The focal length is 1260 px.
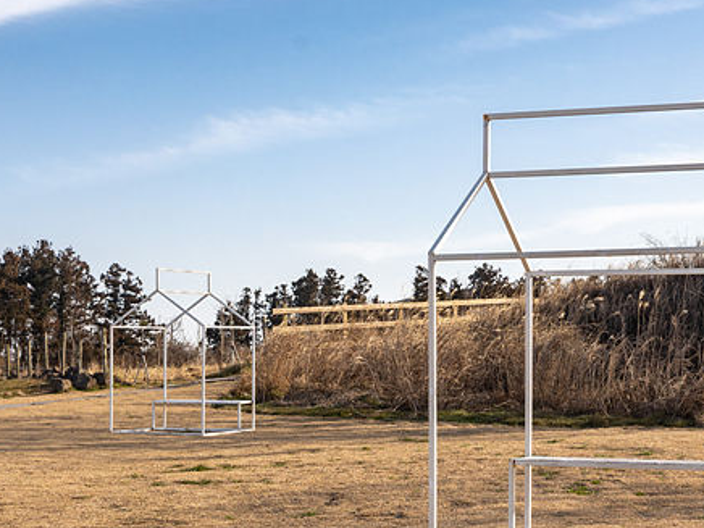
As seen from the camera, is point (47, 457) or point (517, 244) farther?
point (47, 457)

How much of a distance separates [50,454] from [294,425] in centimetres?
489

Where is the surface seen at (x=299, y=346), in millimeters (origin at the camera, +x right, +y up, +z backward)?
(-1006, -1573, -24214)

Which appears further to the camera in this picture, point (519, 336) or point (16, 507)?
point (519, 336)

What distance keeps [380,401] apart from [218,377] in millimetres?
13344

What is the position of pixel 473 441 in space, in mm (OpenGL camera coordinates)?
(1530, -2223, -15888)

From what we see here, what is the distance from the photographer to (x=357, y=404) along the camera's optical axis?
22.2 meters

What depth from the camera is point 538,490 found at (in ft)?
38.0

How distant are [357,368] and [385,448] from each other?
24.6ft

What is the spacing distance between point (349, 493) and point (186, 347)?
124 feet

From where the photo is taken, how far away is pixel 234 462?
14.4 m

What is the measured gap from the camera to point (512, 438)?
53.2ft

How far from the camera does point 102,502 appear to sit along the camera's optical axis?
11.3 meters

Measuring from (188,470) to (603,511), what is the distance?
5.07m

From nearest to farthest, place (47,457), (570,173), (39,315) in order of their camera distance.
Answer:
(570,173) < (47,457) < (39,315)

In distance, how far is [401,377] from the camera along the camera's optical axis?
853 inches

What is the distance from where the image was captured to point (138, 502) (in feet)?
37.1

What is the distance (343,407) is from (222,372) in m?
14.6

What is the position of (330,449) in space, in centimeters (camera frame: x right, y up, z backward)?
(-27, -227, -1555)

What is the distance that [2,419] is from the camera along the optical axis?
22408mm

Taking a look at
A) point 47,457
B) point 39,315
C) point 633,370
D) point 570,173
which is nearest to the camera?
point 570,173

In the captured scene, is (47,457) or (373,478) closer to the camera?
(373,478)

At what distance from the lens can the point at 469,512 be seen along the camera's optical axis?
1037cm
